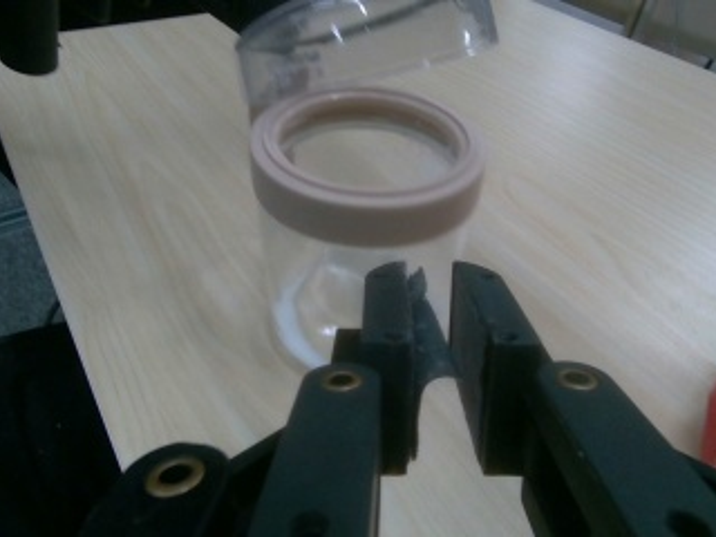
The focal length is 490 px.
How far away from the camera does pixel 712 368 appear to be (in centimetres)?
21.2

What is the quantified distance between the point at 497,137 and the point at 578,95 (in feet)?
0.397

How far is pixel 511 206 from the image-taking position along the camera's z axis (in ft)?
0.968

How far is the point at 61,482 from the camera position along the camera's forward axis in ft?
0.893

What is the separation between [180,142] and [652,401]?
311 mm

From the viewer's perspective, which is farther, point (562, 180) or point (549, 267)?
point (562, 180)

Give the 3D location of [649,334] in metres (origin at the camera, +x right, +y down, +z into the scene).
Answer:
(0.140, 0.032, 0.225)

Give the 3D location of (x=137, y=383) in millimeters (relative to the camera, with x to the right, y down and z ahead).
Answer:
(-88, 46, 200)

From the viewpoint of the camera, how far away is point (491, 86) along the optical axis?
1.371 feet

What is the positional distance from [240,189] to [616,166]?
25.6cm

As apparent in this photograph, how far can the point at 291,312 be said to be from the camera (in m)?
0.203

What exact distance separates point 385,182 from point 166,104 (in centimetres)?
18.2

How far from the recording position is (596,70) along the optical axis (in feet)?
1.486

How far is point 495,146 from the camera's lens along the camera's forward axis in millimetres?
346

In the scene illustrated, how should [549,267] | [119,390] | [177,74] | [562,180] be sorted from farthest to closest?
[177,74], [562,180], [549,267], [119,390]

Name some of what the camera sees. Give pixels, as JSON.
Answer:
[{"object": "pinkish seal ring", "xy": [368, 168]}]

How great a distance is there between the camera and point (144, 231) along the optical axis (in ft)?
0.875

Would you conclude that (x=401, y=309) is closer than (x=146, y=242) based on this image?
Yes
